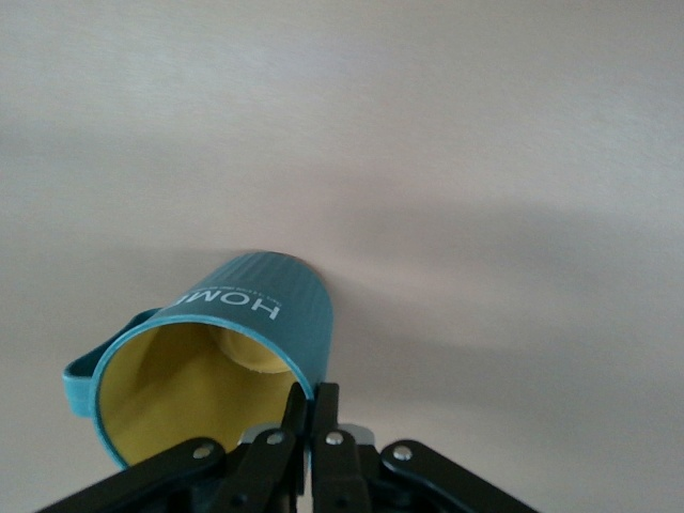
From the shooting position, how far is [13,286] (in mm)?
245

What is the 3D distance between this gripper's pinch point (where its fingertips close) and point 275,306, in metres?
0.044

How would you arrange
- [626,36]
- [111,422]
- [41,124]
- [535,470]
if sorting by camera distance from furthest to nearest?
1. [535,470]
2. [41,124]
3. [626,36]
4. [111,422]

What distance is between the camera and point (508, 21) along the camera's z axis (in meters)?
0.198

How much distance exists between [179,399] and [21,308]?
13.8cm

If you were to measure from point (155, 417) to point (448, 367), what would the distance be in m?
0.159

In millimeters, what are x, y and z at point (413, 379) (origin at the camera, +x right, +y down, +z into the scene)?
(41, 74, 249)

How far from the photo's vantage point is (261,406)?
0.209 m

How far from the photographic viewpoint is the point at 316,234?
9.02 inches

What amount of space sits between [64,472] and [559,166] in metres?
0.365

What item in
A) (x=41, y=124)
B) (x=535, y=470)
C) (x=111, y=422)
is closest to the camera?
(x=111, y=422)

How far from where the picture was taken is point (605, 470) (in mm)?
260

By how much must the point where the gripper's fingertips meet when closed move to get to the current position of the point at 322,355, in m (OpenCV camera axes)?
(0.001, -0.019, 0.009)

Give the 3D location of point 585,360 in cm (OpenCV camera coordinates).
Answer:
(14.1, 6.0, 24.1)

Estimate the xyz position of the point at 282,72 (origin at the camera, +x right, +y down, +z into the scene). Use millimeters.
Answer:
(-31, -94, 208)

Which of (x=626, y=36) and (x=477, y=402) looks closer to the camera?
(x=626, y=36)

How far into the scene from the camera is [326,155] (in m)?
0.218

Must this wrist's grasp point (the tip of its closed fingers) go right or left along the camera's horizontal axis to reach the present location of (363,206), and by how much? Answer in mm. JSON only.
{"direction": "right", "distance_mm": 21}

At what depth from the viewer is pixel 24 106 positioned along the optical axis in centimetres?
21.8

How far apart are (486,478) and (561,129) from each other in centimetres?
21.6

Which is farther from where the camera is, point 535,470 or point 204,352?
point 535,470

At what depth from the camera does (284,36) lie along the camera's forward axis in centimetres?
20.4

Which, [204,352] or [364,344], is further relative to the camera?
[364,344]

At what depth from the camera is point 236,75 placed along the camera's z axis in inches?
8.26

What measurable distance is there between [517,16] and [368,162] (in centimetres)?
9.9

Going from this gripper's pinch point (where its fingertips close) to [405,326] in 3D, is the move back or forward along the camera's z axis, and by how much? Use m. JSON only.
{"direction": "forward", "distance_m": 0.077}

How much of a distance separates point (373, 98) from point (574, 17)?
10.2 cm
